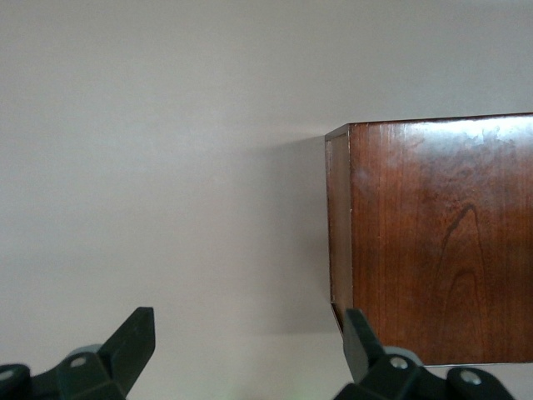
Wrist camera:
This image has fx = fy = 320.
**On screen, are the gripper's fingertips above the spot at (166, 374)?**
Yes.

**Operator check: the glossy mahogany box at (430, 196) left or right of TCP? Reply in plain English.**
With the gripper as reference, the glossy mahogany box at (430, 196) sits to the right.

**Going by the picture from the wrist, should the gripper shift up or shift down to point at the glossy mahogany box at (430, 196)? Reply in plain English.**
To face the glossy mahogany box at (430, 196) head-on, the arm should shift in its camera frame up.

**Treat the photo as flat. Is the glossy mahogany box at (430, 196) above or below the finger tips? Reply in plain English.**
The glossy mahogany box at (430, 196) appears above the finger tips in the photo.

